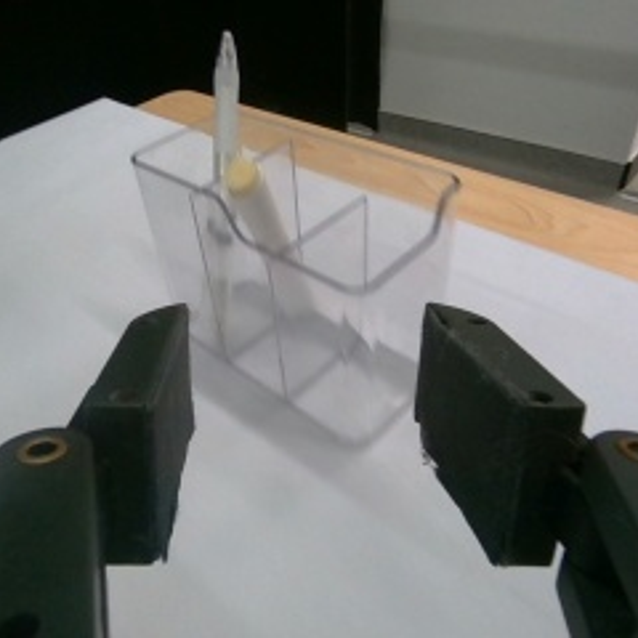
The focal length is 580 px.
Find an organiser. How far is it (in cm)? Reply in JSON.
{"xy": [304, 245], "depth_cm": 22.3}
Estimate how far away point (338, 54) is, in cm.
129.9
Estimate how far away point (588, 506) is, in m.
0.07
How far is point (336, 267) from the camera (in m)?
0.24
